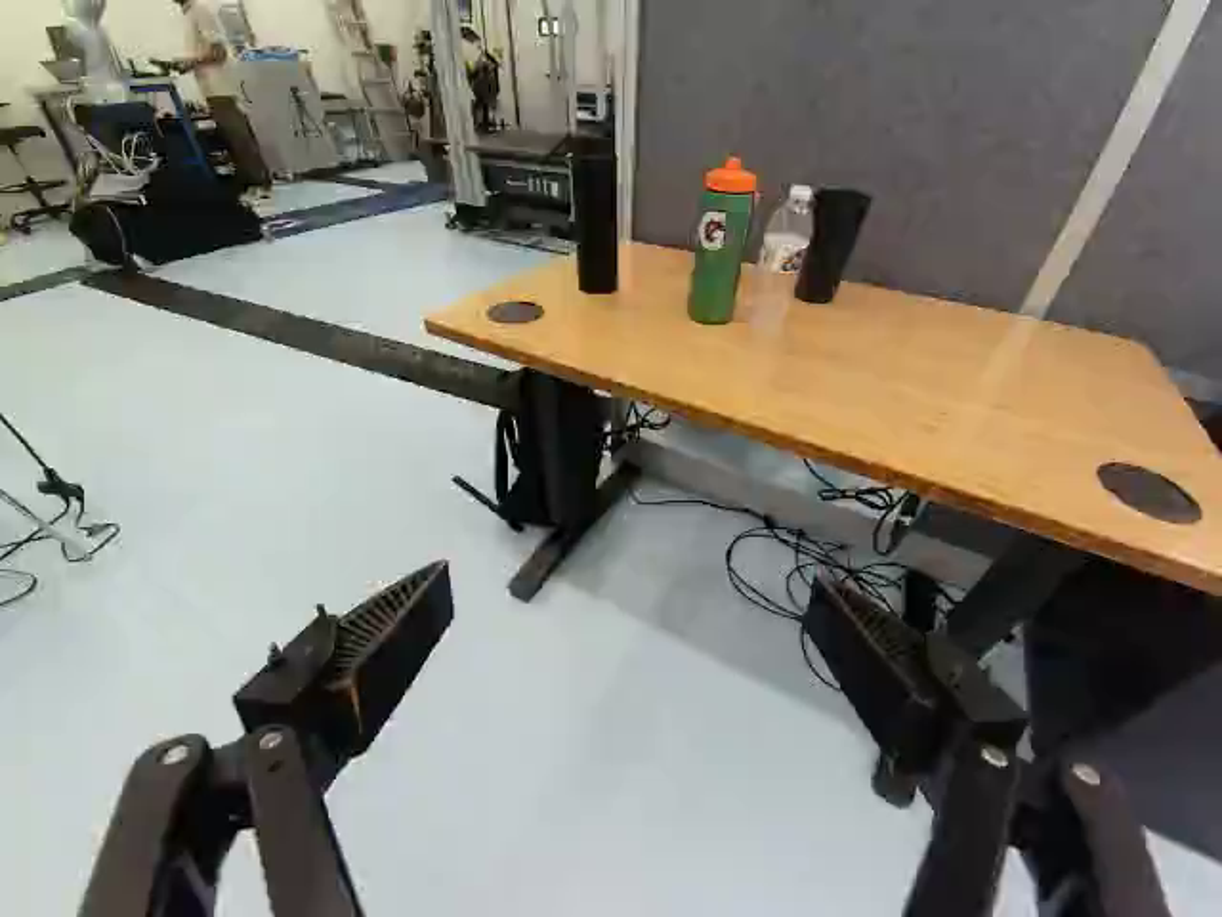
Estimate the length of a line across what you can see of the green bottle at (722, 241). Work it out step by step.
True size ≈ 7.1 cm
Edge pixels: (696, 237), (745, 245)
Apparent size = √((745 − 696)² + (245 − 237)²) = 50 px
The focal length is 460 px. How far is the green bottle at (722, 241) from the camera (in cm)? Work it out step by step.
Distance = focal length × true size / apparent size = 460 × 7.1 / 50 = 65.3 cm
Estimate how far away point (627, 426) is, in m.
1.394
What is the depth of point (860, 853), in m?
0.732
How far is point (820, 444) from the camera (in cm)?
49.1
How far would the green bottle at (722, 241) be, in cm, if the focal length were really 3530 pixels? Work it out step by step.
Distance = focal length × true size / apparent size = 3530 × 7.1 / 50 = 501.3 cm
